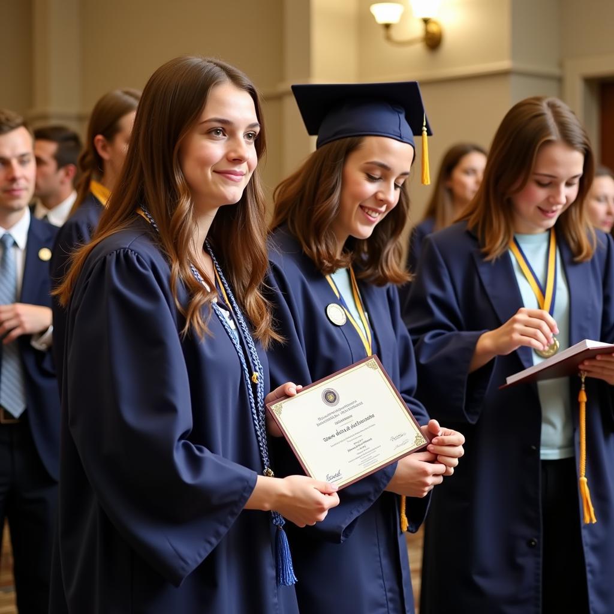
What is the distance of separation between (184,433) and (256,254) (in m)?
0.49

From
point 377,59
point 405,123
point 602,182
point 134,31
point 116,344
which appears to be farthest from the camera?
point 134,31

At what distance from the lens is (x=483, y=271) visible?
8.97 ft

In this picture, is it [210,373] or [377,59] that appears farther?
[377,59]

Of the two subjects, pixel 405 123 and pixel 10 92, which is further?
pixel 10 92

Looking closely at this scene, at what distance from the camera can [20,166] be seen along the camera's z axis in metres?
3.20

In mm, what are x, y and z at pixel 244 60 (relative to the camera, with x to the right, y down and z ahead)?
(-500, -1987, 7512)

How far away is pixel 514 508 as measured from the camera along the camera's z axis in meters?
2.65

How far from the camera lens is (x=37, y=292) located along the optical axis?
3.13 meters

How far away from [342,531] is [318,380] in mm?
358

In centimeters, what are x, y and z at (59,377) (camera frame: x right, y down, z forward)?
(-69, 20, 262)

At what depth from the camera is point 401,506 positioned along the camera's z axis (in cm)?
232

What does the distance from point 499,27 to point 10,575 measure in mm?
4541

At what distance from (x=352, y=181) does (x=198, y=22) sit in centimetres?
605

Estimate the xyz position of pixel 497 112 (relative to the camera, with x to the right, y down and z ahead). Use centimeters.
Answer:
(130, -133, 636)

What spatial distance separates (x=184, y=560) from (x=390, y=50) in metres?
5.82

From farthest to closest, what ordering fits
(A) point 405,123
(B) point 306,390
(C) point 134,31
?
(C) point 134,31 → (A) point 405,123 → (B) point 306,390

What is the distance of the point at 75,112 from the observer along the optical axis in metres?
9.04

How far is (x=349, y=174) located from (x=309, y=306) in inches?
14.2

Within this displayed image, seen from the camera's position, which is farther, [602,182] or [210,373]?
[602,182]

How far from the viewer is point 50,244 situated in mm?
3172

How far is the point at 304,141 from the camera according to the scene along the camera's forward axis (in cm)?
690

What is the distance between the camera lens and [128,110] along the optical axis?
3.21 metres
